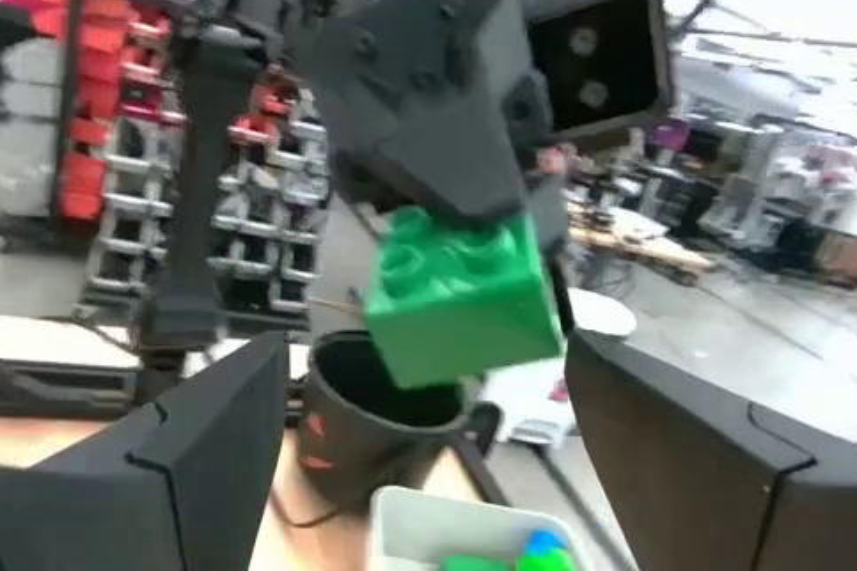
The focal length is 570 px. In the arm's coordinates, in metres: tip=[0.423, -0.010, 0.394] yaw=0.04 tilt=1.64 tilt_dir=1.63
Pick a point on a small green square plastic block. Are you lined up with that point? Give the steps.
Small green square plastic block: pixel (462, 320)
Spot straight below the gripper: (427, 353)
Error right in the image ≈ 0.003 m
Error up in the image ≈ -0.006 m (measured parallel to the ground, though from here the point appears above the landing spot)
Image right, in the arm's axes = (cos(yaw), sin(yaw)) = (cos(0.04), sin(0.04)) = (0.999, 0.040)
Image up, in the arm's axes = (-sin(yaw), cos(yaw)) = (-0.040, 0.999)
Move = error right × image right + error up × image up = 0.003 × (0.999, 0.040) + (-0.006) × (-0.040, 0.999) = (0.003, -0.006) m
New position = tip + move = (0.423, -0.010) + (0.003, -0.006) = (0.426, -0.016) m
Length of the move = √(0.003² + (-0.006)²) = 0.007 m
Lined up (within 0.02 m)? 0.007 < 0.02, so yes
